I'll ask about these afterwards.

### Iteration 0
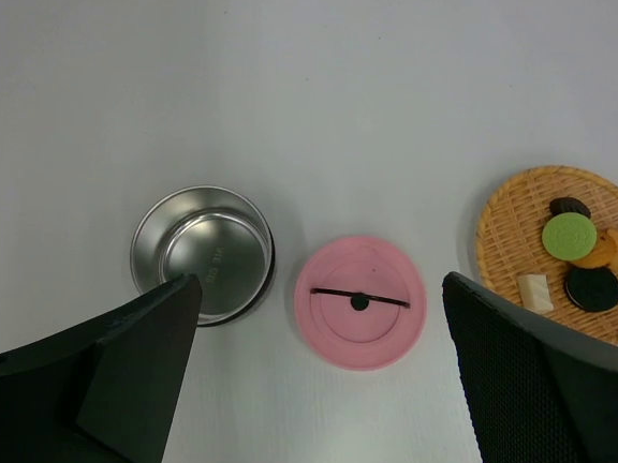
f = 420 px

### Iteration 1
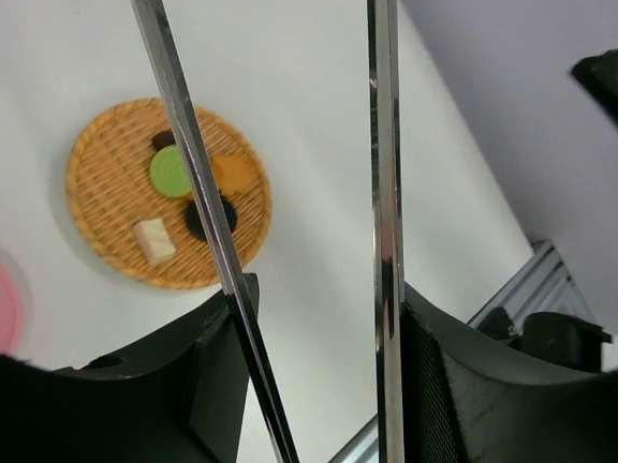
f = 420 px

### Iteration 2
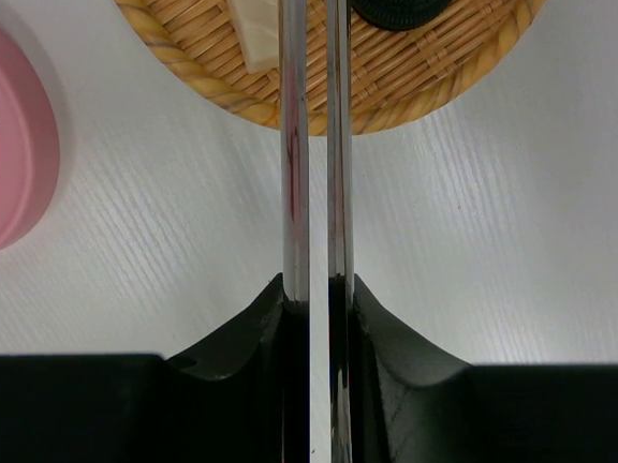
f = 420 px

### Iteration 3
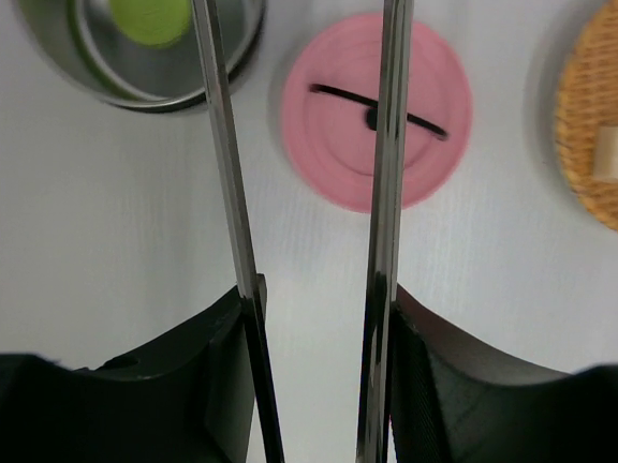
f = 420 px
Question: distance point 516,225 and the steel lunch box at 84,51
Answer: ~0.300 m

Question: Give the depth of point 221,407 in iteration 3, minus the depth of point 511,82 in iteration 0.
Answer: -0.374 m

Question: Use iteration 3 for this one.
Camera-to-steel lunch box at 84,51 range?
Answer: ~0.239 m

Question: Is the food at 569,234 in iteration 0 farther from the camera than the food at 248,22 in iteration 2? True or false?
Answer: True

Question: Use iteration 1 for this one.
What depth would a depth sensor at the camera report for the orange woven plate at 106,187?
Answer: ~0.348 m

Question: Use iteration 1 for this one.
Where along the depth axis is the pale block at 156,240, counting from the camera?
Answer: ~0.343 m

